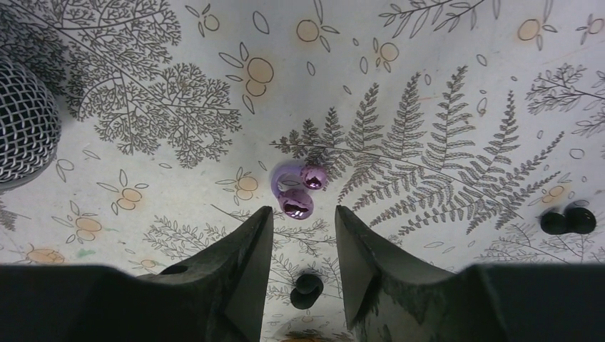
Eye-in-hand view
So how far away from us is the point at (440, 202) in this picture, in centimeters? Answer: 17.9 cm.
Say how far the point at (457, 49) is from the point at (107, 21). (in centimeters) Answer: 13.4 cm.
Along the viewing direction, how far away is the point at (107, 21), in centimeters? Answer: 11.0 cm.
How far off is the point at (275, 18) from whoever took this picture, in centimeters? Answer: 11.3 cm.
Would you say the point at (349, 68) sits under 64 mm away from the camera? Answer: No.
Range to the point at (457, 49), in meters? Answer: 0.125 m.
